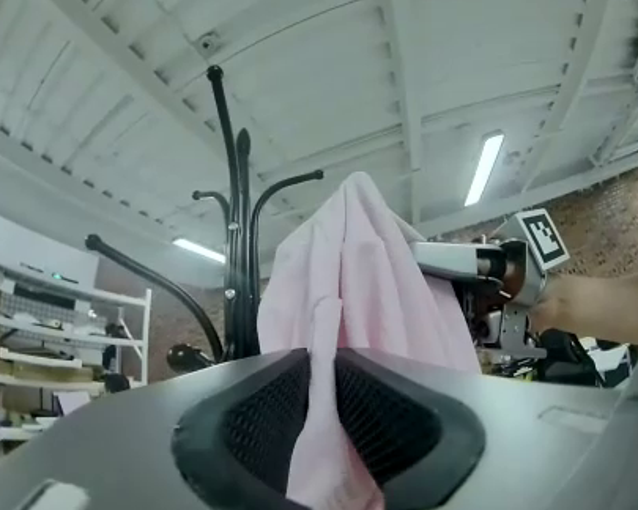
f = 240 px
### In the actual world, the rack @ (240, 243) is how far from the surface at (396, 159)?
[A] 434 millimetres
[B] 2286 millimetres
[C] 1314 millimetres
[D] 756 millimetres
[B]

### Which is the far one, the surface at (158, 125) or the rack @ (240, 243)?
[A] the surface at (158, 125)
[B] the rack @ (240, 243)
[A]

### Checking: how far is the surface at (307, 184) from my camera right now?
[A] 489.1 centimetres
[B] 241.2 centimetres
[B]

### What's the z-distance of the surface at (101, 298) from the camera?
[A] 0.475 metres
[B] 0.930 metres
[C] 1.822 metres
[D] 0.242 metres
[C]

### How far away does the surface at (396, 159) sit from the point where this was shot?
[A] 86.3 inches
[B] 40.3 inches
[A]

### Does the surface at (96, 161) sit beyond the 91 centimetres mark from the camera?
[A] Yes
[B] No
[A]

